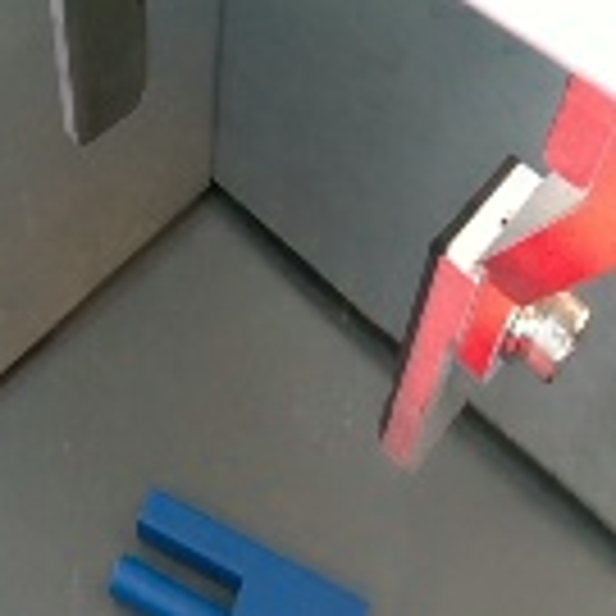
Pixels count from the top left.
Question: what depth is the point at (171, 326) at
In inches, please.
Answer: Approx. 14.5 inches.

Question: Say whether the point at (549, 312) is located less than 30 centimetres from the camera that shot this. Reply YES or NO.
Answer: YES.

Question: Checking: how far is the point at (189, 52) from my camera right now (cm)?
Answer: Approx. 40.4 centimetres.

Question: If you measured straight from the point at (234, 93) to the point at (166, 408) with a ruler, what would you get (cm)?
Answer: Approx. 14.8 centimetres.

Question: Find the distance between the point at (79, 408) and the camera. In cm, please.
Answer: Approx. 33.5 centimetres.

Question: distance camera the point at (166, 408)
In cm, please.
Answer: Approx. 34.2 centimetres.

